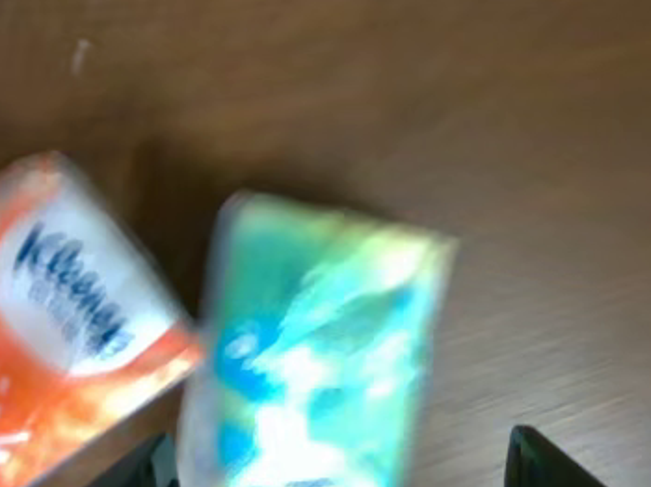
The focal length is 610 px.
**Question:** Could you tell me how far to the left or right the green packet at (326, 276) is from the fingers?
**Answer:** left 0.004 m

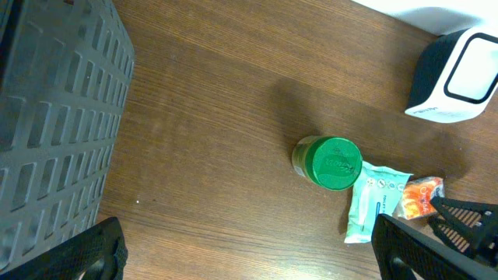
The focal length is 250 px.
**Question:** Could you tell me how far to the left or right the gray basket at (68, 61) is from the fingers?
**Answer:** left 0.118 m

